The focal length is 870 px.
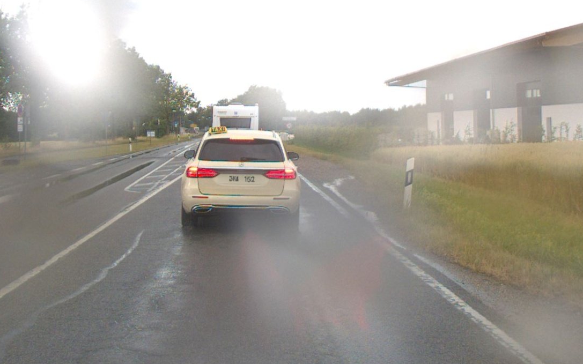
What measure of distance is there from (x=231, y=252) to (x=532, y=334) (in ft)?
15.6

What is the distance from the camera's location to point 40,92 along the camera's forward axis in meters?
72.7

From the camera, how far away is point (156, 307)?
7430 mm

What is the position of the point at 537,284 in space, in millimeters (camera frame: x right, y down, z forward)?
(2308, 911, 8324)

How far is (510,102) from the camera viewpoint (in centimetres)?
7723

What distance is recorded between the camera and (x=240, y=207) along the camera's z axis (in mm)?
12303

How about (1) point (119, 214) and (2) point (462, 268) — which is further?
(1) point (119, 214)

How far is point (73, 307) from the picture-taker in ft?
24.0

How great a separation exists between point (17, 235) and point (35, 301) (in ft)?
17.6

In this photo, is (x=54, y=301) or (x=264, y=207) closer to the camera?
(x=54, y=301)

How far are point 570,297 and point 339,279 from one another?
2.21 meters

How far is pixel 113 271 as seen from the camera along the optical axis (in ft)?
30.1

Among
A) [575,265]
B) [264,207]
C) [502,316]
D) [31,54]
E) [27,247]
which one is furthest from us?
[31,54]

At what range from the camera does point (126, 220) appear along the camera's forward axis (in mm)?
14082

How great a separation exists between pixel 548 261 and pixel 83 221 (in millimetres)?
7839

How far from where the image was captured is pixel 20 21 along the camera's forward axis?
201 ft

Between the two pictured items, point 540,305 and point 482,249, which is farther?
point 482,249

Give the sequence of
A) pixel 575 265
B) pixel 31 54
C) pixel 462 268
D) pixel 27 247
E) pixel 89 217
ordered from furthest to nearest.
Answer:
1. pixel 31 54
2. pixel 89 217
3. pixel 27 247
4. pixel 462 268
5. pixel 575 265

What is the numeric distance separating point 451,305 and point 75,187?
55.7 ft

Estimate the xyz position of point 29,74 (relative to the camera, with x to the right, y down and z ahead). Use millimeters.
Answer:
(-20310, -7939, 65929)

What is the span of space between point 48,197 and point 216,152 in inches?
354

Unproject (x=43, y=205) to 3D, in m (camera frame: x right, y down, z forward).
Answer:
(-5.13, 0.46, 17.73)

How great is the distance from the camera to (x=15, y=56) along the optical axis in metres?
59.6
